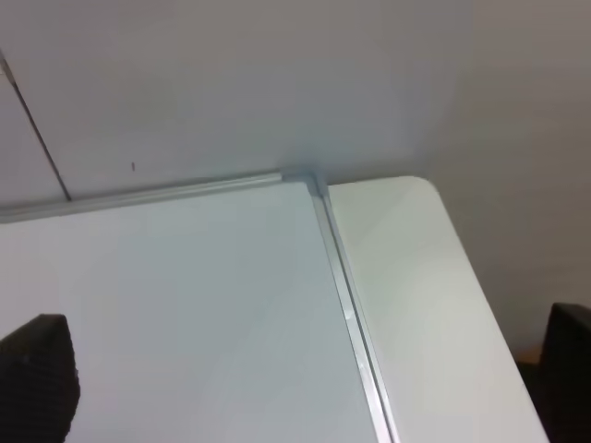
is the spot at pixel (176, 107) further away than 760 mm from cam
No.

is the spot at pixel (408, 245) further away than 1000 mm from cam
No.

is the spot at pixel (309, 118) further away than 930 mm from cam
No.

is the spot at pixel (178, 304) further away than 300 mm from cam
Yes.

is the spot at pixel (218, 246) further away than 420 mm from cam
Yes.

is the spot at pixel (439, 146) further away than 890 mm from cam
No.

